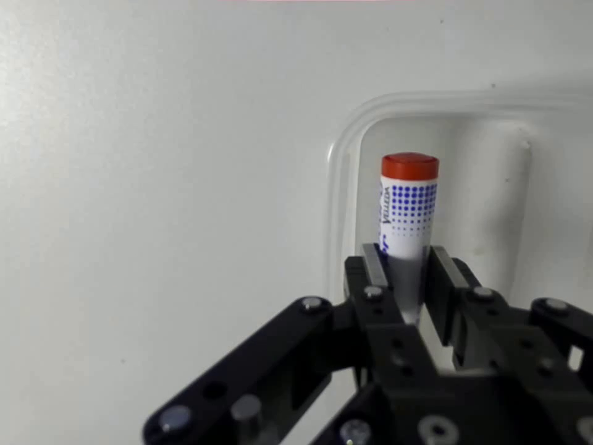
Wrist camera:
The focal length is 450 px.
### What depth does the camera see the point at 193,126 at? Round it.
approximately 9 in

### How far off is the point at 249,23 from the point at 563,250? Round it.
approximately 8 in

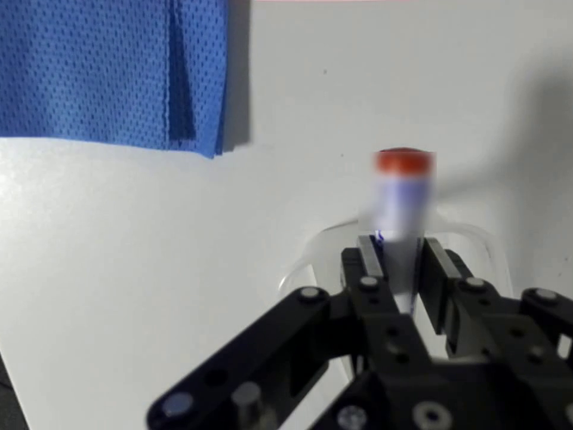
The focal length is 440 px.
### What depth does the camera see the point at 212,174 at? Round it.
approximately 10 in

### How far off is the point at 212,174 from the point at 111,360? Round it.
approximately 6 in

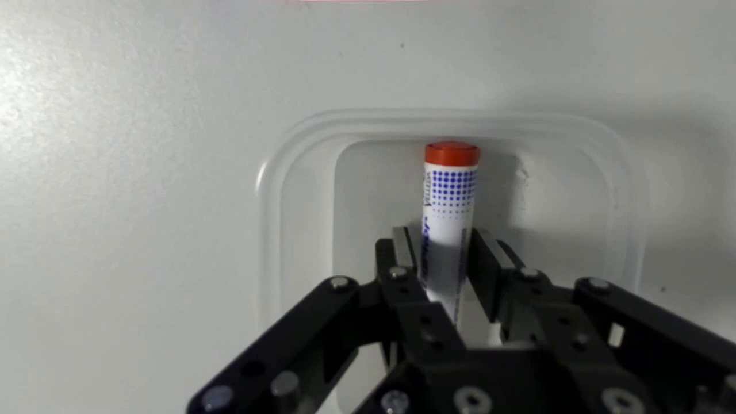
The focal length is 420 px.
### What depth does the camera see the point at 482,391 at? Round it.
approximately 3 in

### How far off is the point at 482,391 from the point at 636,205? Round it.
approximately 6 in

